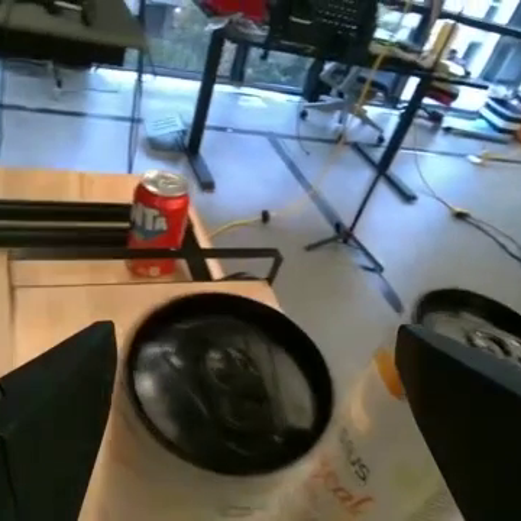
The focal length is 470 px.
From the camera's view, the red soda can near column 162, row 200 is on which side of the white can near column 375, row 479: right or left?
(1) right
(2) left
(2)
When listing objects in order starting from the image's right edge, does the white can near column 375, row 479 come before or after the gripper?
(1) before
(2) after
(1)
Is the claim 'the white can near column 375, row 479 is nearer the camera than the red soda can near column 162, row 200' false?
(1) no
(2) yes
(1)
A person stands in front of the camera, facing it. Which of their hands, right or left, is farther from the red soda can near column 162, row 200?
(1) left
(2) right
(1)
